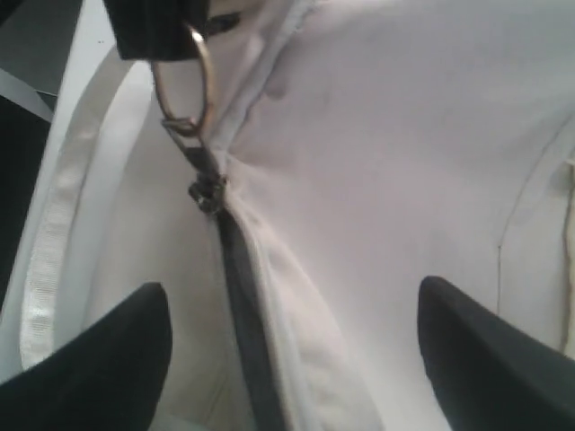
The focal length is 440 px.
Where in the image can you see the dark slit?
(242,305)

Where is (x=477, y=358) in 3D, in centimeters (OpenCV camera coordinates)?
(3.7, 3.1, 8.7)

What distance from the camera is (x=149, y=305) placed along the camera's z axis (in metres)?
0.105

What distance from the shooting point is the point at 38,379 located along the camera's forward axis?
0.248ft

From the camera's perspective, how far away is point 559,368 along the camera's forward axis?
74 mm

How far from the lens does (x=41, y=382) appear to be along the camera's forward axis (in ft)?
0.244

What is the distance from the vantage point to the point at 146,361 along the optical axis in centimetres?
10.3

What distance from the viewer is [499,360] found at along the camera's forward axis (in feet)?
0.258

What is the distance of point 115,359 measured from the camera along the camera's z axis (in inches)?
3.44

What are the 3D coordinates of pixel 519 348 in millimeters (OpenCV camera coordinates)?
(42, 27, 81)

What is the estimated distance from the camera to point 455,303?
0.101m
